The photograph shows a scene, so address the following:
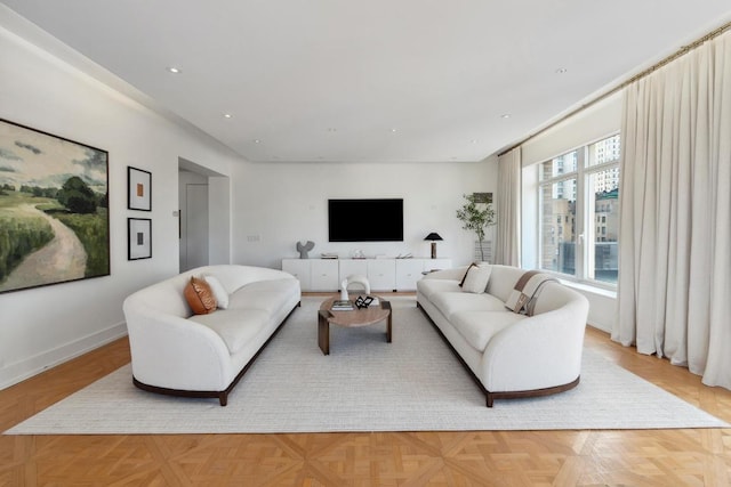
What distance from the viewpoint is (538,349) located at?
2328 mm

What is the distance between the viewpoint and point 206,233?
22.5 feet

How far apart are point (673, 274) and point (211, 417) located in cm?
410

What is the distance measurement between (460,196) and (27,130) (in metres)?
6.58

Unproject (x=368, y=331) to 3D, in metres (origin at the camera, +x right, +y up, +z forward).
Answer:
(0.04, -1.09, 4.04)

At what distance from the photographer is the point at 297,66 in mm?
2699

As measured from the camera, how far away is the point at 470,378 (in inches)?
107

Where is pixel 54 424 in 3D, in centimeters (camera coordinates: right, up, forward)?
(-201, -117, 211)

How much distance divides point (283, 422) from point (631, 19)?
137 inches

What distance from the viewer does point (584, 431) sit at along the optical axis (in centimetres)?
204

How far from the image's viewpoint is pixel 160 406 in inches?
91.3

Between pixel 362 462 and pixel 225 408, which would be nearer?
pixel 362 462

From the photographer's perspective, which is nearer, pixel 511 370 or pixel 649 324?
pixel 511 370

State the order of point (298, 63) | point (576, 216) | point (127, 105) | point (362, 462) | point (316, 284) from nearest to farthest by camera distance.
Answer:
point (362, 462)
point (298, 63)
point (127, 105)
point (576, 216)
point (316, 284)

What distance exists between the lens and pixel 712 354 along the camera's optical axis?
8.58 feet

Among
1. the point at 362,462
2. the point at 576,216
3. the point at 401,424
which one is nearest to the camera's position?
the point at 362,462

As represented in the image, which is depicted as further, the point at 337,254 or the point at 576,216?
the point at 337,254

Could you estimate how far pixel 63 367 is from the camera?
2.98 metres

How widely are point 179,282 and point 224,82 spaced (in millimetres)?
1998

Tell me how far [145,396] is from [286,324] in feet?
6.28

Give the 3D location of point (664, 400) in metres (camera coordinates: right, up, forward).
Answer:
(2.18, -1.15, 2.38)

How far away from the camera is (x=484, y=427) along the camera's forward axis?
208 centimetres

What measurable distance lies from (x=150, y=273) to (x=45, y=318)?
1433 mm
